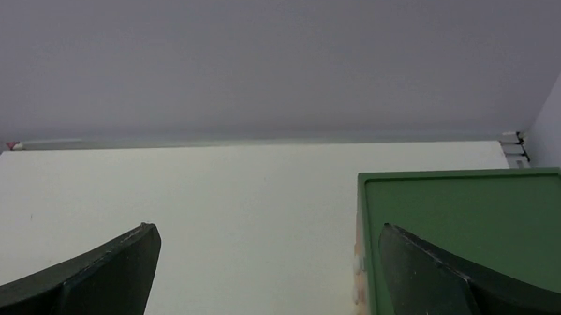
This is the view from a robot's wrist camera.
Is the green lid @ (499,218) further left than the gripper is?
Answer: no
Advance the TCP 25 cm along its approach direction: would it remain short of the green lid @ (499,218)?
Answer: no
